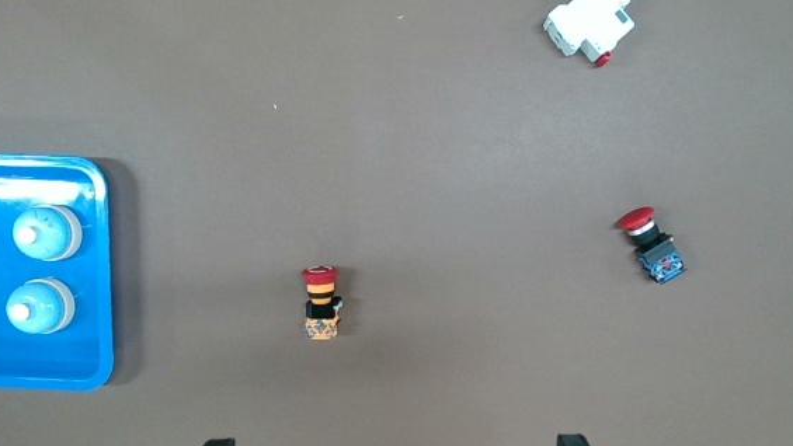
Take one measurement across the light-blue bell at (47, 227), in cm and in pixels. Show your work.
Real size ≈ 5.8 cm
Edge pixels: (47, 206), (47, 260)
Size in the image = 260 - 206 = 54 px
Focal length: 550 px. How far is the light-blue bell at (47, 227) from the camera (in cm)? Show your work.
Depth = focal length * real size / size in the image = 550 * 5.8 / 54 = 59.1 cm
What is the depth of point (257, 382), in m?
0.631
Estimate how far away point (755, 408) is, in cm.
61.1
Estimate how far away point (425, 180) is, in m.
0.599
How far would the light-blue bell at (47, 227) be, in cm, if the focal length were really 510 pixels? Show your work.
Depth = focal length * real size / size in the image = 510 * 5.8 / 54 = 54.8 cm
